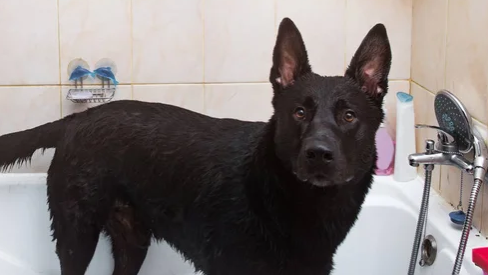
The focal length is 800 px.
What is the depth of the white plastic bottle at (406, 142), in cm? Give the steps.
Edges: (405, 92), (405, 181)
Physical size ~ 27.6 cm
Size in the image = 181 - 92 = 89 px
Depth = focal length * physical size / size in the image = 800 * 27.6 / 89 = 248.1 cm
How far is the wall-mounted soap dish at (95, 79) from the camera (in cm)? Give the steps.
Edges: (68, 81), (118, 81)
Physical size ~ 15.6 cm
Size in the image = 118 - 68 = 50 px
Depth = focal length * physical size / size in the image = 800 * 15.6 / 50 = 249.6 cm
